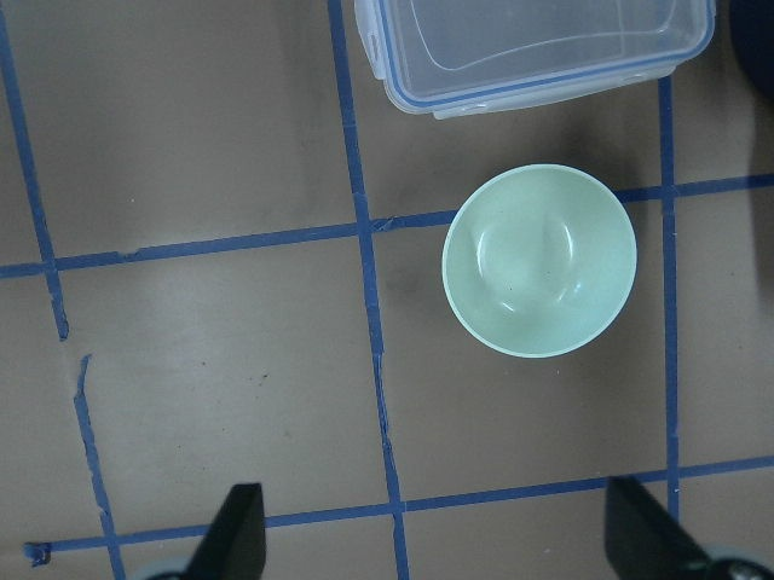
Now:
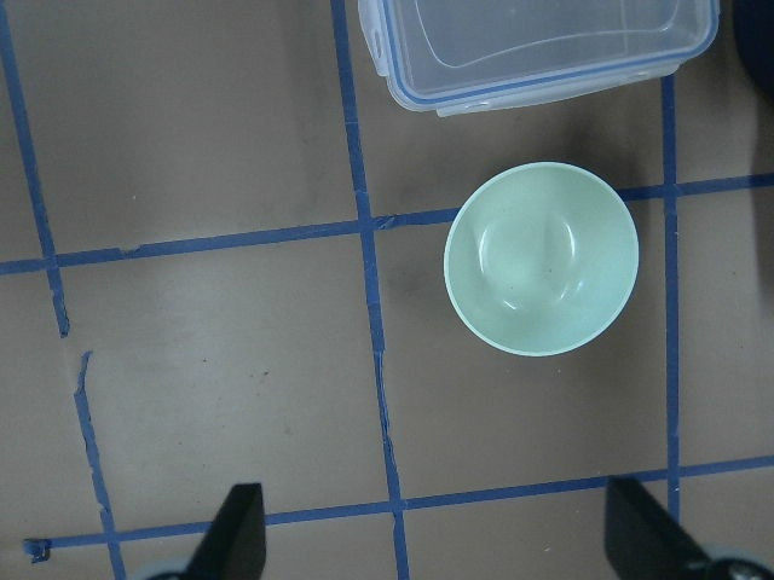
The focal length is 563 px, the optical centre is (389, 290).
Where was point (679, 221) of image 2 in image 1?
[677, 222]
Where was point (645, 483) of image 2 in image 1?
[645, 484]
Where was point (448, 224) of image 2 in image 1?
[446, 226]
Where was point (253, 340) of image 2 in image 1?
[252, 342]
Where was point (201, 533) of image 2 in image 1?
[201, 535]
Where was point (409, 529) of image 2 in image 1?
[409, 531]
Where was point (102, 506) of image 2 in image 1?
[101, 510]
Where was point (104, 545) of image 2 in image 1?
[104, 548]
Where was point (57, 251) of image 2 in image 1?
[56, 255]
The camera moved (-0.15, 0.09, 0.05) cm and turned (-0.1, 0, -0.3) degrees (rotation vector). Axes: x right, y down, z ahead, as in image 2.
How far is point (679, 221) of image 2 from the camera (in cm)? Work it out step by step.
In image 1: (677, 222)
Lens distortion: small
Without the rotation = (677, 222) rotated by (0.1, 0, 0.3) degrees = (677, 223)
Disparity in x = 677 − 679 = -2 px, too small to triangulate
Estimated depth ≈ 44.5 cm
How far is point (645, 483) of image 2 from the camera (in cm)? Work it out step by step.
In image 1: (645, 484)
Lens distortion: small
Without the rotation = (645, 484) rotated by (0.1, 0, 0.3) degrees = (644, 484)
Disparity in x = 644 − 645 = -1 px, too small to triangulate
Estimated depth ≈ 48.7 cm
